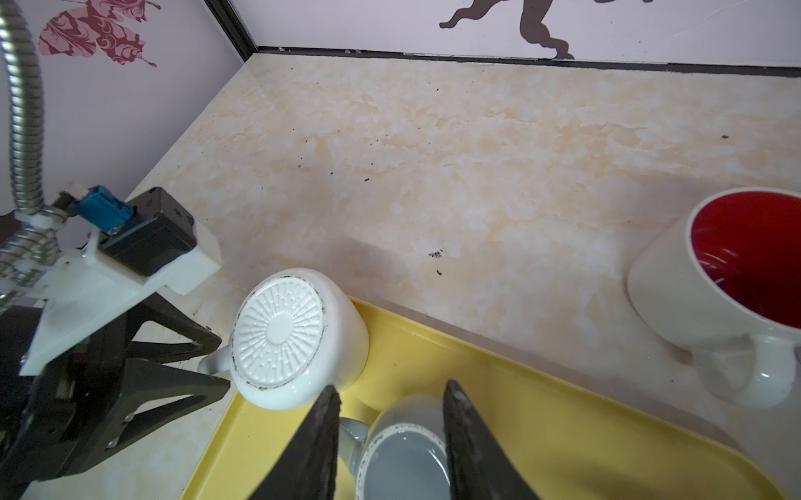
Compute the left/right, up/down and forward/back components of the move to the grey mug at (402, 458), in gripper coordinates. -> Right: 0.2 in, then down: 2.5 in, then forward: 0.6 in.
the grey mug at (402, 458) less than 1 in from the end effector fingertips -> No.
